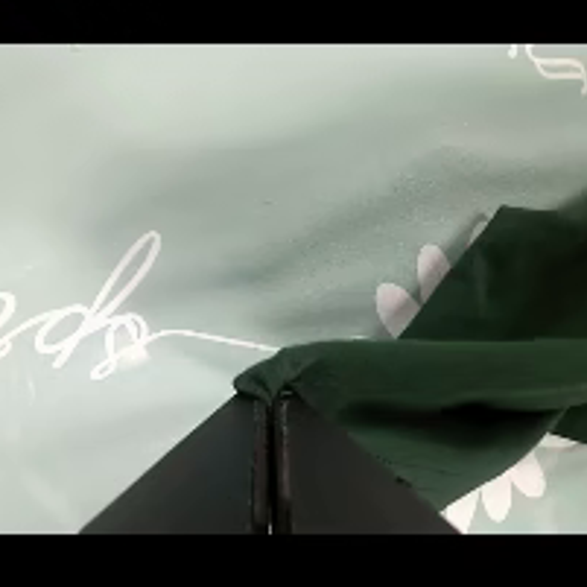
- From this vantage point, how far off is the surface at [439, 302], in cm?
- 24.1 centimeters
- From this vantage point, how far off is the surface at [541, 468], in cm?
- 28.3 centimeters
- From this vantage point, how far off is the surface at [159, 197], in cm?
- 19.6 centimeters
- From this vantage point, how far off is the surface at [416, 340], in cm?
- 23.9 centimeters
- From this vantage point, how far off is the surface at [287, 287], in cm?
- 21.9 centimeters
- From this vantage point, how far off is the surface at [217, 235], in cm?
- 20.6 centimeters
